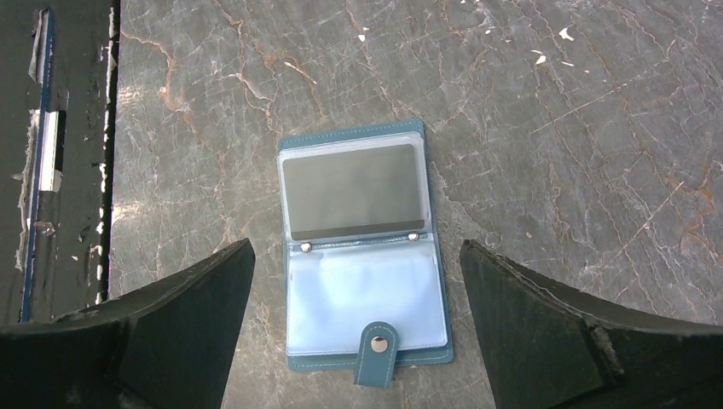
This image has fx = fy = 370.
| gap fingertips the teal card holder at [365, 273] | 8.6 centimeters |
